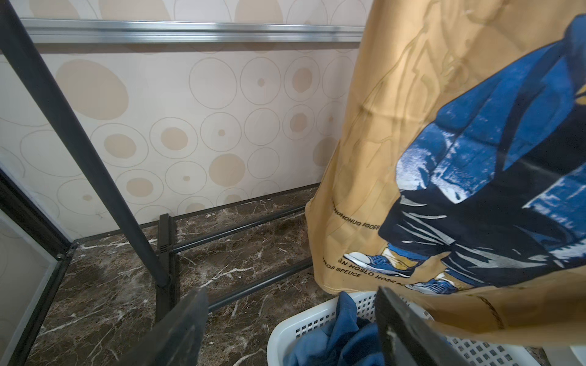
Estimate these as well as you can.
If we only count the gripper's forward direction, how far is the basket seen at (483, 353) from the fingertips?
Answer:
11.2 cm.
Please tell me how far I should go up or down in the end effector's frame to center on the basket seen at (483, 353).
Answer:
Down: 28.5 cm.
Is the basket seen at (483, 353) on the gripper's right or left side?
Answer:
Right.
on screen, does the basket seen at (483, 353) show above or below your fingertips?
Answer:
Below.
